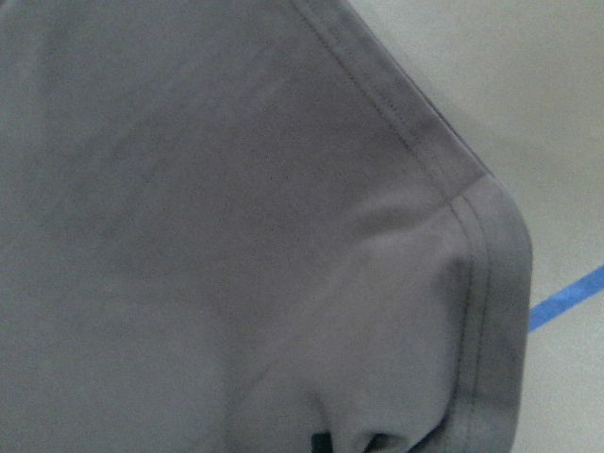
- Along the viewing direction, how far away is the point at (26, 377)?
(A) 116.9 centimetres (B) 53.7 centimetres (C) 24.6 centimetres
- (C)
- What's the distance to the point at (567, 142) from the camera position?
(A) 154.2 centimetres (B) 20.8 centimetres (C) 40.5 centimetres (D) 79.1 centimetres
- (B)
- Straight-line distance, the point at (275, 289) to the point at (26, 377)?
(A) 22.2 centimetres (B) 15.3 centimetres (C) 10.6 centimetres
- (B)
- How far is the point at (275, 289) from where the picture was taken?
(A) 6.8 centimetres (B) 22.4 centimetres (C) 12.3 centimetres (D) 3.7 centimetres
- (B)
- Guess how far the point at (30, 419) is from the lens.
(A) 24.5 centimetres (B) 35.8 centimetres
- (A)
- What depth would a depth sensor at the camera report for the point at (320, 214)?
(A) 10.9 centimetres (B) 46.0 centimetres (C) 22.3 centimetres
- (C)
- How far away from the viewer does the point at (257, 302) sit?
(A) 22.6 centimetres (B) 40.1 centimetres (C) 12.8 centimetres
- (A)
- How far is it from the point at (30, 419) over to the point at (320, 214)?
(A) 58.3 centimetres (B) 34.2 centimetres (C) 99.4 centimetres (D) 20.0 centimetres
- (D)
